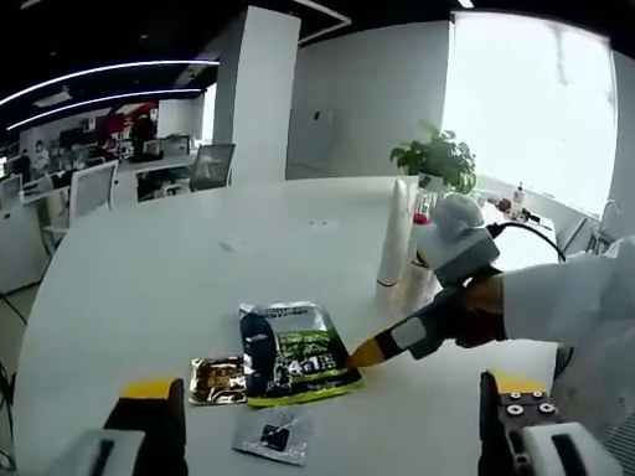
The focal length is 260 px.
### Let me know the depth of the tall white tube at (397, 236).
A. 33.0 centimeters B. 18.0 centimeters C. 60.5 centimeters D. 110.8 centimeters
A.

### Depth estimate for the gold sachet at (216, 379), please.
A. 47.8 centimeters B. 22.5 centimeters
B.

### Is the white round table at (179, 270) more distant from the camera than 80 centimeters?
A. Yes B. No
B.

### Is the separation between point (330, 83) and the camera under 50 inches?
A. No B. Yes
A.

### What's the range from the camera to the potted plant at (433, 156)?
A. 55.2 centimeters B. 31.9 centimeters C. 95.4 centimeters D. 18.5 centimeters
C.

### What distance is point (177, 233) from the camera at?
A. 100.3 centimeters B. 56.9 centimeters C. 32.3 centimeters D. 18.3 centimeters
B.

